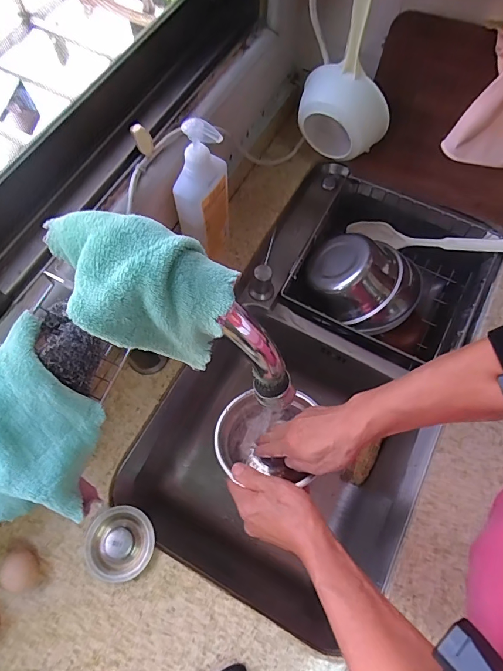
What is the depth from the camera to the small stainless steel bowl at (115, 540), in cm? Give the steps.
Edges: (118, 505), (118, 584)
Physical size parallel to the image plane ≈ 9.7 cm
Size in pixels = 584 − 505 = 79 px
Focal length ≈ 390 px
Depth = focal length × physical size ÷ size in pixels = 390 × 9.7 ÷ 79 = 47.9 cm
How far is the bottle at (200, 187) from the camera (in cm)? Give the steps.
Edges: (207, 121), (207, 253)
Physical size parallel to the image plane ≈ 18.3 cm
Size in pixels = 253 − 121 = 132 px
Depth = focal length × physical size ÷ size in pixels = 390 × 18.3 ÷ 132 = 54.1 cm
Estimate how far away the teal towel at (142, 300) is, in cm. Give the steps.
Edges: (44, 226), (235, 300)
Physical size parallel to the image plane ≈ 12.8 cm
Size in pixels = √((235 − 44)² + (300 − 226)²) = 205 px
Depth = focal length × physical size ÷ size in pixels = 390 × 12.8 ÷ 205 = 24.4 cm
